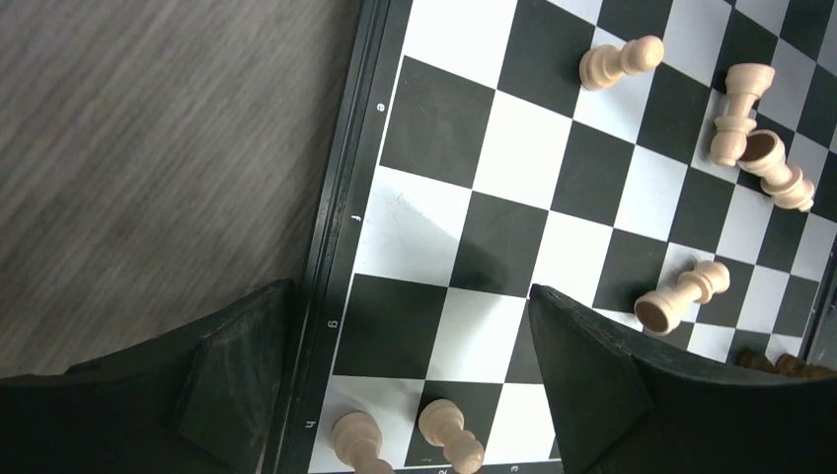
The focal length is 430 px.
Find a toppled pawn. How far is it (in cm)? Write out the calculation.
Pixel: (608, 61)
Edge pixels: (579, 75), (663, 47)
Size in pixels = sqrt((663 - 579)**2 + (75 - 47)**2) = 89 px
True size ~ 2.9 cm
Distance from the camera = focal length * true size / size in pixels = 430 * 2.9 / 89 = 14.0 cm
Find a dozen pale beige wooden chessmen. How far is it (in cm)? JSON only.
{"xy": [660, 305], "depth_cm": 18.1}
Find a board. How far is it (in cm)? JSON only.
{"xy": [530, 180], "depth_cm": 16.1}
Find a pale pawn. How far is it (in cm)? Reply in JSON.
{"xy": [355, 432], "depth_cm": 14.1}
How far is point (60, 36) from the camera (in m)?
0.116
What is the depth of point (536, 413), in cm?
18.0
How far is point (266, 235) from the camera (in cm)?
14.5
